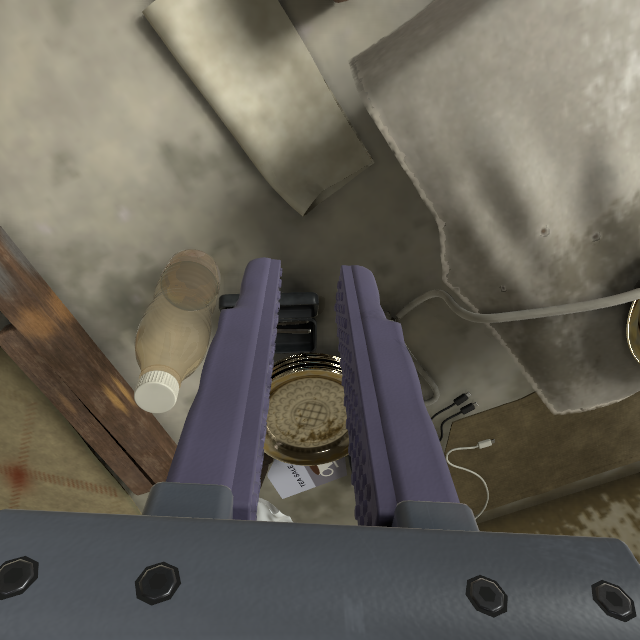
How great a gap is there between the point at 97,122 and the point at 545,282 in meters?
0.441

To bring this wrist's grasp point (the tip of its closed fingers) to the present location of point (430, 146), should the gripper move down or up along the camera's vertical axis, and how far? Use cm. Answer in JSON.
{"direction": "up", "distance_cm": 11.1}

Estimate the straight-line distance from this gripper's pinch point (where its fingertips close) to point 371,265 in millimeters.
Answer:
422

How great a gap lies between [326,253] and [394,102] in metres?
0.253

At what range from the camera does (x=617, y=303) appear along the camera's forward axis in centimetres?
39.1

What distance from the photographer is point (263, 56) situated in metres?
0.455

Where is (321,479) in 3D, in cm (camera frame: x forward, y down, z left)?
(77.2, 25.2, -0.2)

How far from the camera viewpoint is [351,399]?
0.111 meters

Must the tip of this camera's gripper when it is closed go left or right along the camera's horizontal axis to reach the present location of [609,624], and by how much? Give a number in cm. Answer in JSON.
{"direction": "right", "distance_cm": 3.6}

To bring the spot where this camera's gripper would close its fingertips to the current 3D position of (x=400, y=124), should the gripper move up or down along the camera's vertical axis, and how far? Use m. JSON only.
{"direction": "up", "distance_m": 0.123}

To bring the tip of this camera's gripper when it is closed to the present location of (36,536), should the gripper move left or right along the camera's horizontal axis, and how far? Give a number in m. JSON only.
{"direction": "left", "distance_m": 0.029}

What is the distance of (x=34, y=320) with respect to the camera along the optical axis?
54.9cm

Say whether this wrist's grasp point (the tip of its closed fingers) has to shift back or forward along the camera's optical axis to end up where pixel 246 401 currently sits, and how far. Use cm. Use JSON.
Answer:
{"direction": "back", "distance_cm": 7.0}

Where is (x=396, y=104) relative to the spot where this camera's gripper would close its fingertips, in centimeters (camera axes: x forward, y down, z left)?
(16.1, -13.3, -5.5)

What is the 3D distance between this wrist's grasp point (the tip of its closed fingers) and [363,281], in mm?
23

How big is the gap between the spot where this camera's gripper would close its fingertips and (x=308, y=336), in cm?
45.7

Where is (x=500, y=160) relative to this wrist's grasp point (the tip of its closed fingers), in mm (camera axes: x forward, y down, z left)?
(180, -101, -132)

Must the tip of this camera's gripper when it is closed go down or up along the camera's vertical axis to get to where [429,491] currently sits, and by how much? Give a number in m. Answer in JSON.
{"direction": "down", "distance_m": 0.041}

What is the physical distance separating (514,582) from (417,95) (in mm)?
326

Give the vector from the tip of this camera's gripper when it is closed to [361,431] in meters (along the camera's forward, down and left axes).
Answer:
(-0.069, 0.035, -0.012)
